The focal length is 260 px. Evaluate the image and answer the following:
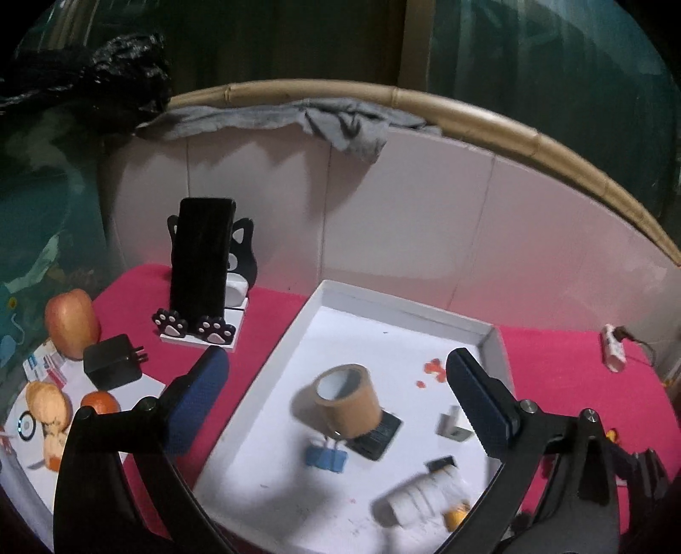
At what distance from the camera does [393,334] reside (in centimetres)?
33.8

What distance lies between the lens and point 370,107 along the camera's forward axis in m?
0.253

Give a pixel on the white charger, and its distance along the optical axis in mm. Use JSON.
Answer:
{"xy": [453, 426], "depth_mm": 205}

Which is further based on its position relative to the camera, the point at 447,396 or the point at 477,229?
the point at 477,229

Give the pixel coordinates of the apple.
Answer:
(72,324)

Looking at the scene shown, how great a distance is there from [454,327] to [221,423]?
1.006 ft

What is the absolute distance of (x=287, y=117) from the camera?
0.254 metres

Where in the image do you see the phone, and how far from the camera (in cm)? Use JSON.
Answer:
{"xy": [200, 260], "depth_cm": 27.5}

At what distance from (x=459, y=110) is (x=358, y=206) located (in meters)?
0.189

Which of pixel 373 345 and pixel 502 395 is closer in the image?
pixel 502 395

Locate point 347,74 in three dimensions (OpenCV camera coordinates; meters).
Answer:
(0.016, -0.328, 0.326)

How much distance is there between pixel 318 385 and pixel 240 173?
0.263 meters

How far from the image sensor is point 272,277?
0.373 metres

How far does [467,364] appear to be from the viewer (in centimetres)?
9.3

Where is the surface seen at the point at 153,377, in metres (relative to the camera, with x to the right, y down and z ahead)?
(-0.204, 0.109, 0.224)

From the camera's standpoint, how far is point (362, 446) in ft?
0.642

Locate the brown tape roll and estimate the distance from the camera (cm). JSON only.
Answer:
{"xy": [347, 400], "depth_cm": 18.4}

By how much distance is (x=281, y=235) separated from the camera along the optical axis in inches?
13.28

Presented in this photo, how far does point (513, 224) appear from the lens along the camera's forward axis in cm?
29.2

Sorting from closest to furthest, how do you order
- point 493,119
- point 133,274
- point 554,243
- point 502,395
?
point 502,395 < point 493,119 < point 554,243 < point 133,274

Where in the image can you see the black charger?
(113, 362)

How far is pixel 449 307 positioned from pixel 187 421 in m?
0.373
